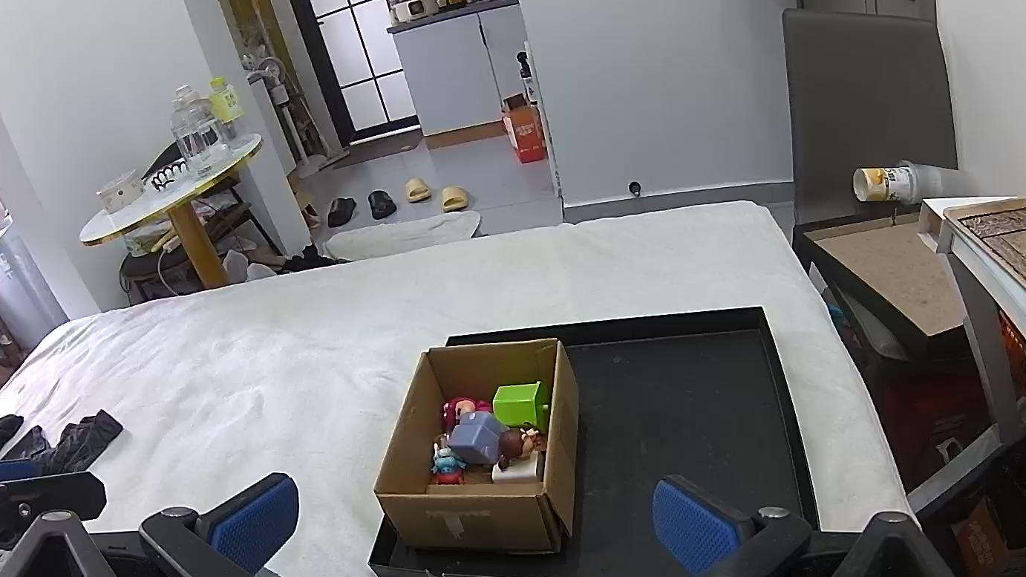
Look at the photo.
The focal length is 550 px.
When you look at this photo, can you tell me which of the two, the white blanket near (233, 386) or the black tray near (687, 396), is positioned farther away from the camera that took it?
white blanket
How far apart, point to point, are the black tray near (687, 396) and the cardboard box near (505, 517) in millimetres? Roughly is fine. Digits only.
257
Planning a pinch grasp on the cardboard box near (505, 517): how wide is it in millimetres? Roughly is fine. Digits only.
165
